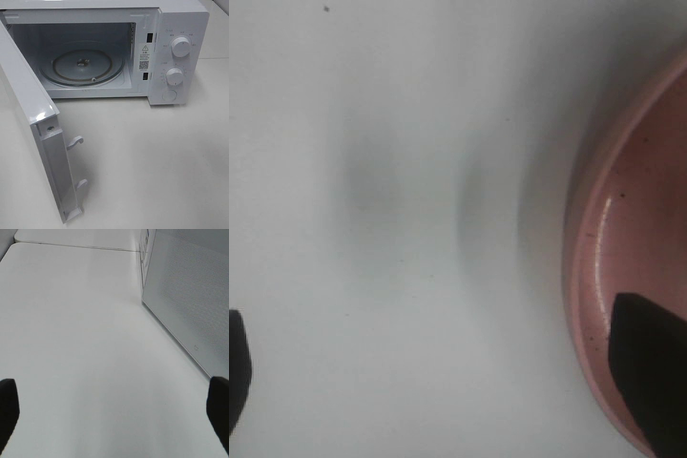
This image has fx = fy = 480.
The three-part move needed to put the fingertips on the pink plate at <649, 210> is 92 mm to the right, 7 mm up and 90 mm forward.
